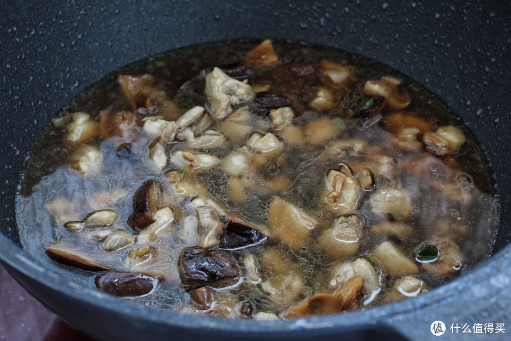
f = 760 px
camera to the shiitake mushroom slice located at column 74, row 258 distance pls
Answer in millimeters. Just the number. 363
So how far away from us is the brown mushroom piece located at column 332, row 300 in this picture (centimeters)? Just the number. 33.7
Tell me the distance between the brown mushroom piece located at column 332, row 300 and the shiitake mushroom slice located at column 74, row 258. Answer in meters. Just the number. 0.124
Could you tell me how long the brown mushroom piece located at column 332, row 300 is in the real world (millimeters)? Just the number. 37
